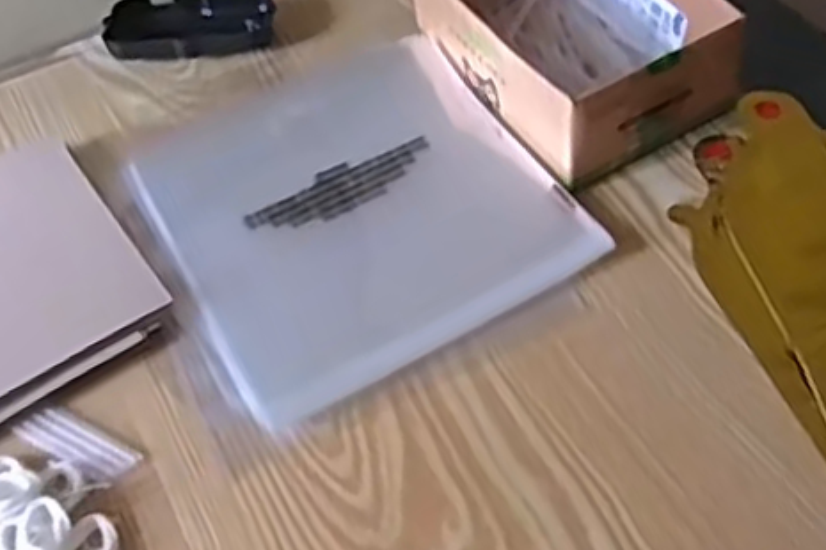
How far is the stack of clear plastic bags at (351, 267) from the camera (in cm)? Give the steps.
Edges: (208, 347), (543, 168)
Physical size ≈ 21.5 cm
Size in the image = sqrt((543 - 208)^2 + (347 - 168)^2) = 380 px
Focal length ≈ 1010 px
Distance = focal length * physical size / size in the image = 1010 * 21.5 / 380 = 57.1 cm
